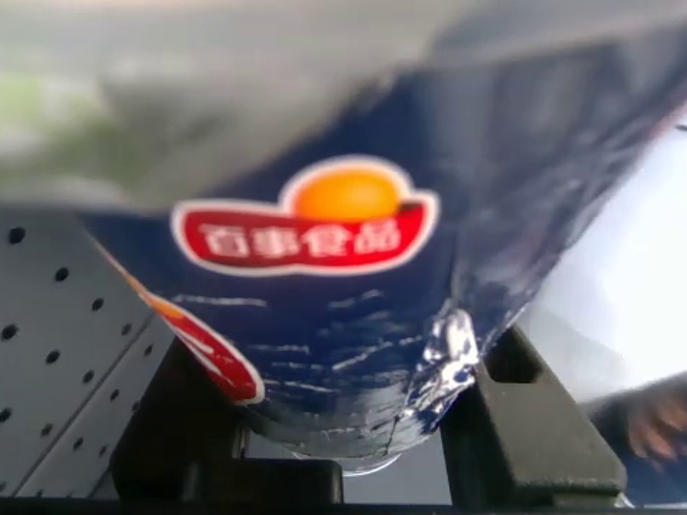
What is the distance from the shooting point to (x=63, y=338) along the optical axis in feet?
0.56

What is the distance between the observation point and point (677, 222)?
315mm

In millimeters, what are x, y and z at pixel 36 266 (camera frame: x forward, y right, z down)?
(150, -104, 3)

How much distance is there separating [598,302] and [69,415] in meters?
0.29

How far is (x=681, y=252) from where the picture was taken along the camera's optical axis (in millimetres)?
303

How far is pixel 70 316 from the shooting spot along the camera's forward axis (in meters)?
0.17

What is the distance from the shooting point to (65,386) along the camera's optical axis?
0.595 feet

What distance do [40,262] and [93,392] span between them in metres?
0.08

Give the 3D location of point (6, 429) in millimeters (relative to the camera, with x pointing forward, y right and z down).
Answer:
(164, -127, 65)

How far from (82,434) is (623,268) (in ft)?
1.03

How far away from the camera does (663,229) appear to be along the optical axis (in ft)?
1.03

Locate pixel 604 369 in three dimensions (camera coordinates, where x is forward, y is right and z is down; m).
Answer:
(0.265, 0.141, 0.061)

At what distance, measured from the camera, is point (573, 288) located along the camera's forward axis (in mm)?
293

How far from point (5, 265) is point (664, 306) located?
1.072 ft

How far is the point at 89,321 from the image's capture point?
17.9 centimetres

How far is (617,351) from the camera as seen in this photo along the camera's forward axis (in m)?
0.27
